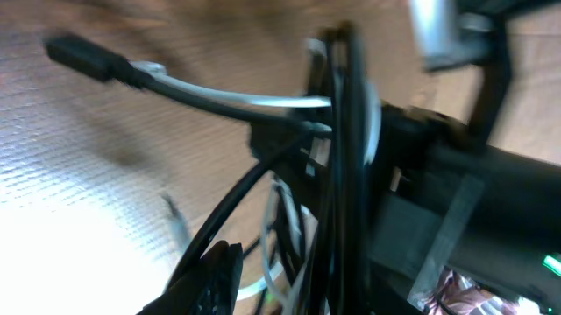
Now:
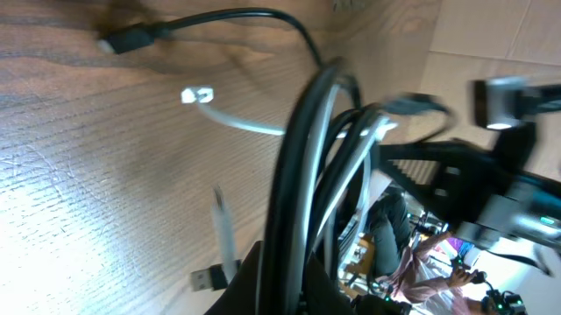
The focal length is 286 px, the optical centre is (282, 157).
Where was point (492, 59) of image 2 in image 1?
[529, 36]
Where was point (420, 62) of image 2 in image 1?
hidden
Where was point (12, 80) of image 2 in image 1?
out of view
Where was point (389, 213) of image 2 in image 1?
hidden
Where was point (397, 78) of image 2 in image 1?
[402, 65]
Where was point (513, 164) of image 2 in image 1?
moved
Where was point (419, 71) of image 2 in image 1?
hidden
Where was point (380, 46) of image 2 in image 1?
[368, 23]
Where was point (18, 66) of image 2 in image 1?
out of view
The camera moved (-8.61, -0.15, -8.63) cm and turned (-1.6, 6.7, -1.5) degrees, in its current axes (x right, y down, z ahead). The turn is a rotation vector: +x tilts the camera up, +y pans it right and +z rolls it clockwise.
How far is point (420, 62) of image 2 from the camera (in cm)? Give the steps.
Match in image 1: hidden, so can't triangulate
Depth: about 69.9 cm
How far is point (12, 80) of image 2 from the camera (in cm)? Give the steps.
Match in image 1: out of view, so can't triangulate
Depth: about 12.4 cm
